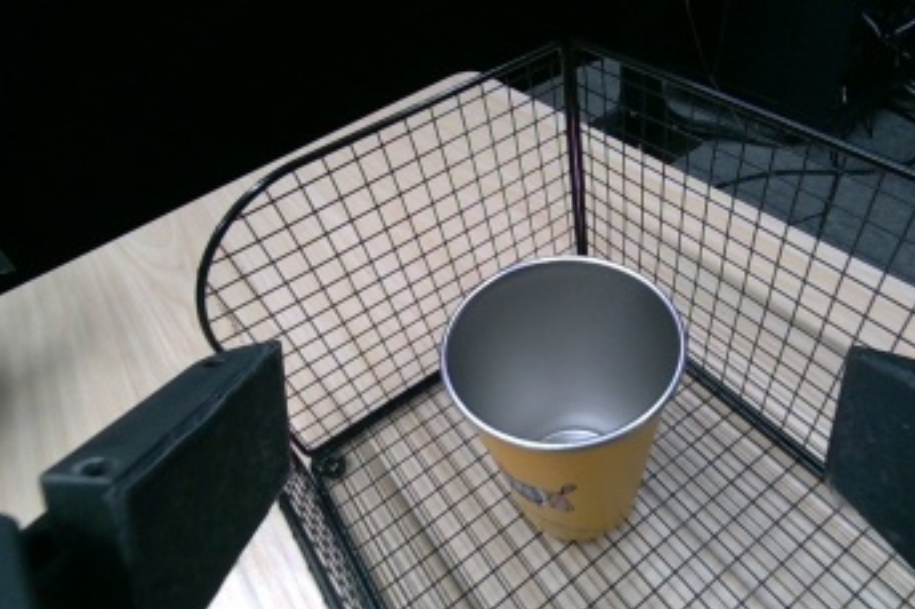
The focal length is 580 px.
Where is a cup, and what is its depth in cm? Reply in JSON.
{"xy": [565, 333], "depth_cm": 25.9}
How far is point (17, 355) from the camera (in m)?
0.426
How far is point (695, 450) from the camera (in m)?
0.292
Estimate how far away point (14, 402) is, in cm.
39.4
